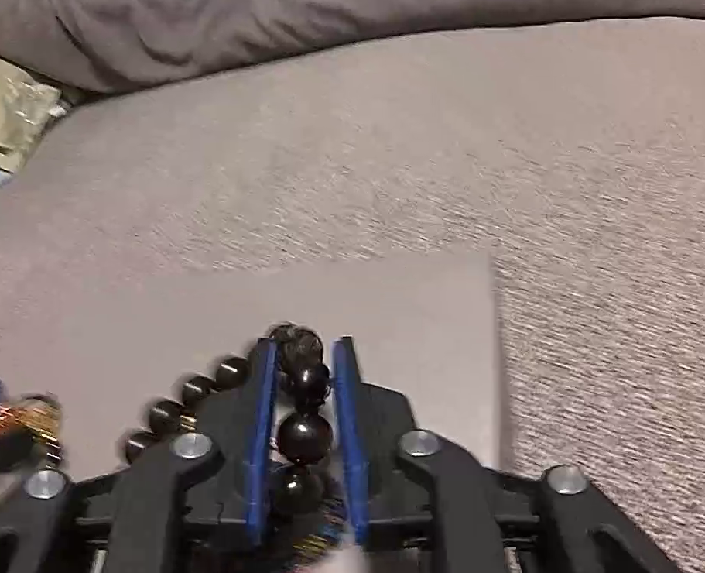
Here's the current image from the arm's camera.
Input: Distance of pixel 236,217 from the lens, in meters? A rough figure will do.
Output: ~0.35 m.
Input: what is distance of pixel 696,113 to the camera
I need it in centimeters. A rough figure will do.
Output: ~29 cm.
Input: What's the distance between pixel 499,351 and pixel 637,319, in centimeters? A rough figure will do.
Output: ~8 cm.
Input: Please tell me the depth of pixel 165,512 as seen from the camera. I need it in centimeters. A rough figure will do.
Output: ~6 cm.
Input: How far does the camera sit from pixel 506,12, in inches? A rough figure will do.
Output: ~21 in.
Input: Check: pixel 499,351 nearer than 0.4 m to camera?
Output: Yep.
